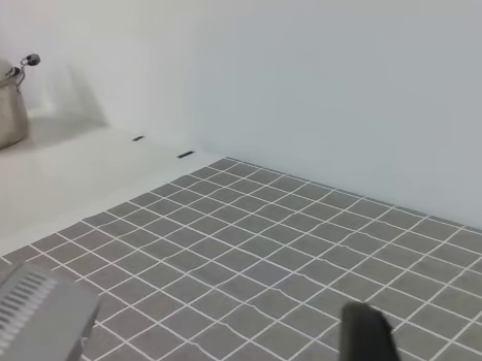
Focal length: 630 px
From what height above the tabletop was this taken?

37.1 cm

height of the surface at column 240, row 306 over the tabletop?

0.0 cm

